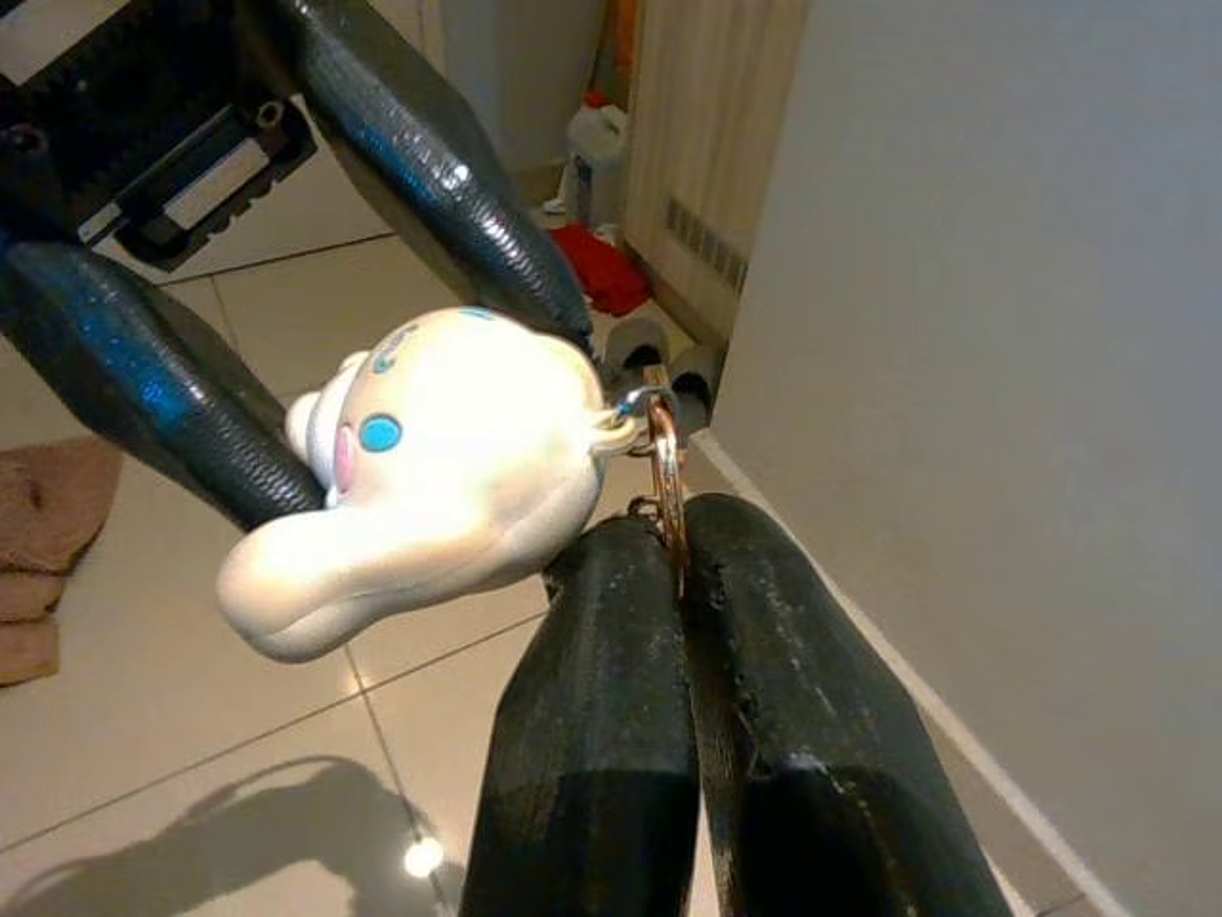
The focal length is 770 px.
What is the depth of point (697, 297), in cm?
117.1
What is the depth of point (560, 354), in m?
0.098
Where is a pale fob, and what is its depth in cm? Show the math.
Location: (455, 440)
Opposite edges: (221, 597), (594, 373)
Size in pixels = sqrt((594 - 221)^2 + (597 - 373)^2) = 435 px
Actual size: about 5.1 cm
Distance = focal length * actual size / size in pixels = 770 * 5.1 / 435 = 9.0 cm
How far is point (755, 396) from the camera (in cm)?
92.1
